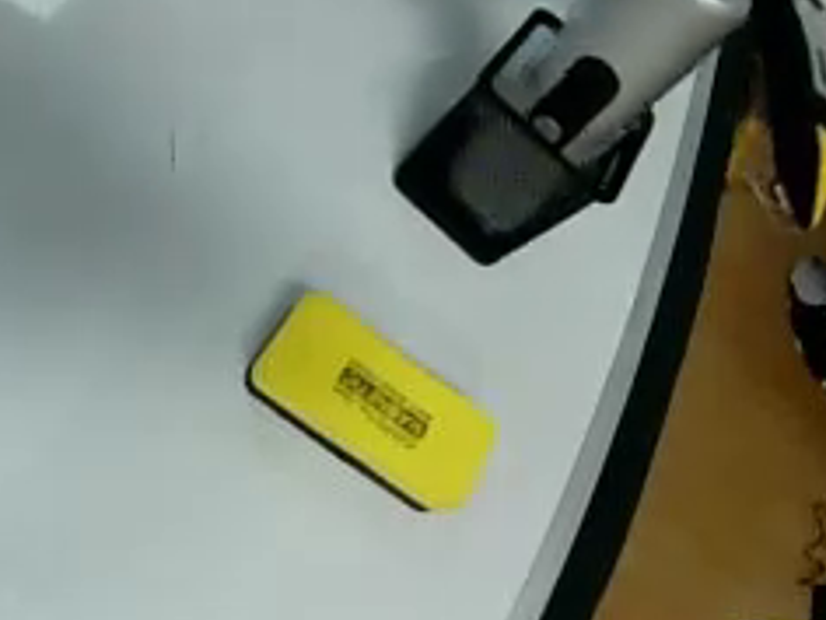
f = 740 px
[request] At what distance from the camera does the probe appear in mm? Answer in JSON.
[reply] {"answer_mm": 261}
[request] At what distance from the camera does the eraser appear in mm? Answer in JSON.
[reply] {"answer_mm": 313}
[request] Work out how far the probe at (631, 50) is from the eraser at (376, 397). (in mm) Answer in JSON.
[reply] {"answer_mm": 179}
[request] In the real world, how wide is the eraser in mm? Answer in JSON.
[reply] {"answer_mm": 54}
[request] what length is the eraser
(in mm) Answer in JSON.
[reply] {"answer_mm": 114}
